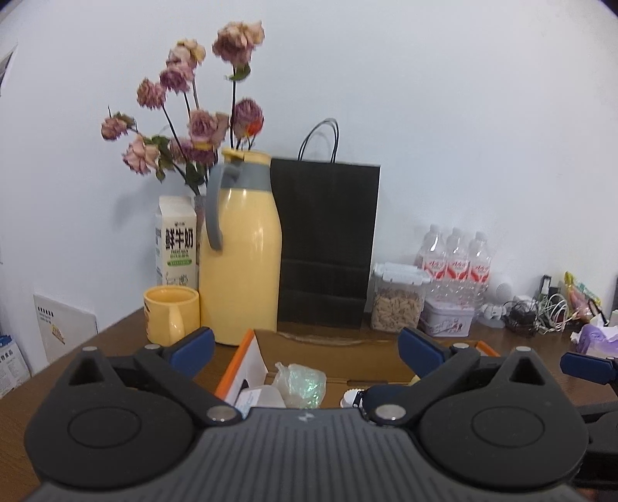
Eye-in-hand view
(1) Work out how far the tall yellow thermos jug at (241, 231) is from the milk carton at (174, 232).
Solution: Straight line: 0.178 metres.
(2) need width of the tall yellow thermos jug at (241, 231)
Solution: Close to 0.131 metres.
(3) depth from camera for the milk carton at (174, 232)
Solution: About 0.510 metres.
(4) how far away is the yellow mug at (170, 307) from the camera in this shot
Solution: About 0.386 metres.
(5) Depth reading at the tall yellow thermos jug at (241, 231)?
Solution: 0.423 metres.
